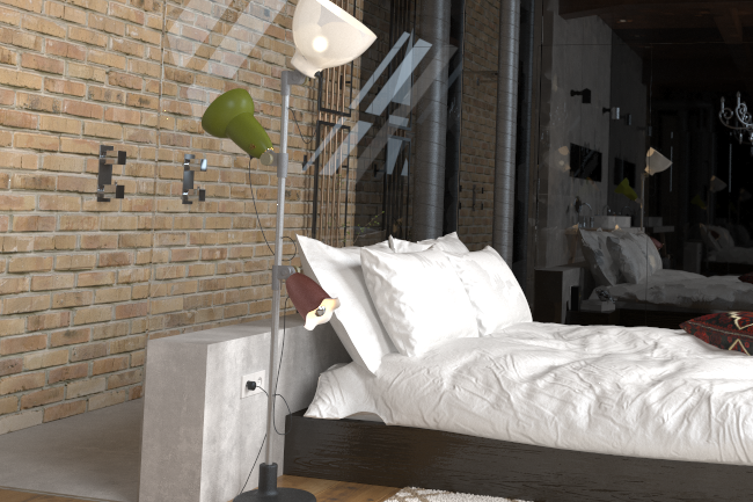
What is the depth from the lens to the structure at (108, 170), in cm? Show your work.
Edge pixels: (110, 145), (107, 201)
Actual size across the view ≈ 24.9 cm
Size in the image = √((110 - 107)² + (201 - 145)²) = 56 px
Focal length ≈ 1030 px
Distance = focal length · actual size / size in the image = 1030 · 24.9 / 56 = 458.0 cm
